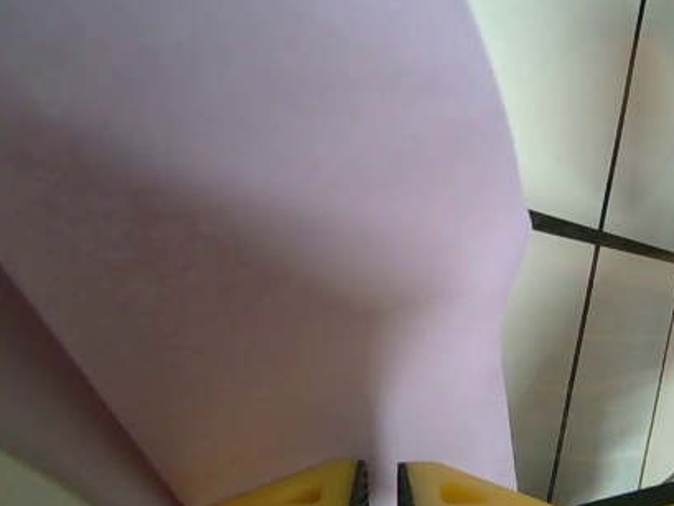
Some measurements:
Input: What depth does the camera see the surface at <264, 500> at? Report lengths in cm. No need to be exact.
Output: Roughly 8 cm.
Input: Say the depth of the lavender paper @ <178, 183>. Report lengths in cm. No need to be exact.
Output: Roughly 7 cm.
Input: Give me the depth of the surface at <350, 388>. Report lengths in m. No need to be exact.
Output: Roughly 0.09 m.
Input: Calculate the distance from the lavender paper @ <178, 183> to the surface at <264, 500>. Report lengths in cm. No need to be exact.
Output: Roughly 4 cm.
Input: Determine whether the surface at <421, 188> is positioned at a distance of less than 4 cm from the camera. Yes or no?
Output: No.
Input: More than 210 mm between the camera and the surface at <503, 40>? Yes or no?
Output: No.
